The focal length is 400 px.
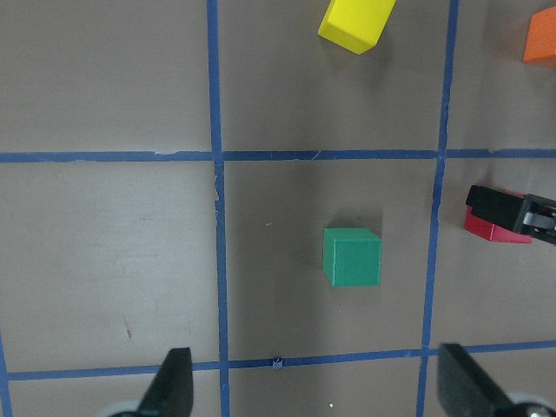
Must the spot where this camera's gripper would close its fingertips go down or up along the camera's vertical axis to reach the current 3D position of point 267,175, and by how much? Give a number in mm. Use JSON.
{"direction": "up", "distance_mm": 94}

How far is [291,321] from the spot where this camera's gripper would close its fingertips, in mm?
308

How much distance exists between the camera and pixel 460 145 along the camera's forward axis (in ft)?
1.443

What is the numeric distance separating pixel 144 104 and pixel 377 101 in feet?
0.775

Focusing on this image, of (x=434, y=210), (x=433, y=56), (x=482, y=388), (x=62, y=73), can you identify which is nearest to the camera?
(x=482, y=388)

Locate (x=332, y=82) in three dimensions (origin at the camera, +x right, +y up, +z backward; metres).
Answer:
(0.053, 0.130, -0.412)

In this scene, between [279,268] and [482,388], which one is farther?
[279,268]

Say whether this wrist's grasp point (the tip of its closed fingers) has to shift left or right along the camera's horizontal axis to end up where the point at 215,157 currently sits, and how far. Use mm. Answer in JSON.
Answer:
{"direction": "left", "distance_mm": 79}

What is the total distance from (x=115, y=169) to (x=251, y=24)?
197 millimetres

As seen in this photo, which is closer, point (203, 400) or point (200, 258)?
point (200, 258)

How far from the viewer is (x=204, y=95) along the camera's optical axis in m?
0.401

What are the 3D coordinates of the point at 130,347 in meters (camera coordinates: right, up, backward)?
(-0.165, -0.152, -0.446)

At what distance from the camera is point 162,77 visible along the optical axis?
394 millimetres

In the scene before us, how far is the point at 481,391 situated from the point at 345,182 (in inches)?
13.07

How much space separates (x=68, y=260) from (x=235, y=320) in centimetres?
18.8

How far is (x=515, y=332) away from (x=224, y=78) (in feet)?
1.495

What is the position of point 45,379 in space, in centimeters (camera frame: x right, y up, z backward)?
(-25.9, -18.7, -44.3)

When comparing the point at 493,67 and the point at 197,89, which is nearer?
the point at 197,89

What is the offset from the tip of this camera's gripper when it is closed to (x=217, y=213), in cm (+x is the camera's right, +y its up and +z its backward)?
(-7.9, 5.4, -26.6)

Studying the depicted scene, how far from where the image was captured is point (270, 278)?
447 mm

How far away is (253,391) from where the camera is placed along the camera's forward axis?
47.3cm

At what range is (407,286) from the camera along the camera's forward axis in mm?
467

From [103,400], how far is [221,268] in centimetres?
20.3

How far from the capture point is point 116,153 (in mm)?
404

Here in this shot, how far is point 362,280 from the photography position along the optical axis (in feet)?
1.328

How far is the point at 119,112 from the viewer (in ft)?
1.300

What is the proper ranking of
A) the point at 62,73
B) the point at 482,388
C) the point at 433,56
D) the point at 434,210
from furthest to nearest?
the point at 434,210, the point at 433,56, the point at 62,73, the point at 482,388
